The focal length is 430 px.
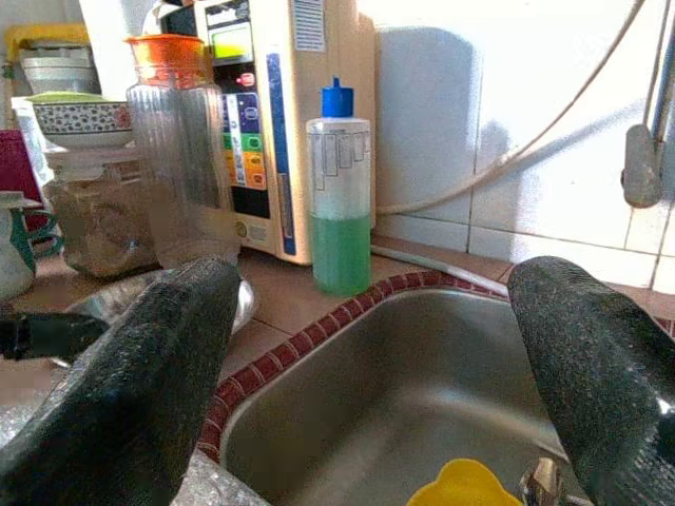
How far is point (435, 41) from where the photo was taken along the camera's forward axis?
480mm

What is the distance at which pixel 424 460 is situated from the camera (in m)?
0.407

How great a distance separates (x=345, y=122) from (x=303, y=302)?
17.2cm

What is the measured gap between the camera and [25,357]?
268mm

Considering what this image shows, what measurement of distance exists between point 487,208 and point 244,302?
29.9 centimetres

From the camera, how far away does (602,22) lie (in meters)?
0.385

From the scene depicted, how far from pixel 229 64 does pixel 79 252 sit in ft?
0.853

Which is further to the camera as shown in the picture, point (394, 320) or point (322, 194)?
point (394, 320)

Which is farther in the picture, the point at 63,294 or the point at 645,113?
the point at 63,294

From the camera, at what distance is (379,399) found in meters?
0.446

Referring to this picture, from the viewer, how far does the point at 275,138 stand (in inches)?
16.50

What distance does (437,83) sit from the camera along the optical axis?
0.492 metres

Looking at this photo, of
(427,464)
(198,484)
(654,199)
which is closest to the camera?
(198,484)

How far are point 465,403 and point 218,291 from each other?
43.4cm

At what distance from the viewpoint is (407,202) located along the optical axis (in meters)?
0.553

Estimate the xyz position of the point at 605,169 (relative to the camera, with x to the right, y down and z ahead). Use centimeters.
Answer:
(26.5, -7.7, 41.4)

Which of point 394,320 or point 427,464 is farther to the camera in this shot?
point 394,320

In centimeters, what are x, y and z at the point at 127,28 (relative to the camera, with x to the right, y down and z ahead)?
(-28.1, -29.2, 56.3)

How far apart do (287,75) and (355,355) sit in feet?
0.891

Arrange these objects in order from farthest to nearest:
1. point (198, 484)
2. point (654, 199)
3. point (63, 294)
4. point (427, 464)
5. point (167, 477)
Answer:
point (63, 294), point (427, 464), point (654, 199), point (198, 484), point (167, 477)

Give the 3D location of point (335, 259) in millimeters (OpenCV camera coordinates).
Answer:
(-1, 12, 409)

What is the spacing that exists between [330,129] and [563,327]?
0.321 m

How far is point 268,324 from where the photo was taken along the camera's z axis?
375 millimetres
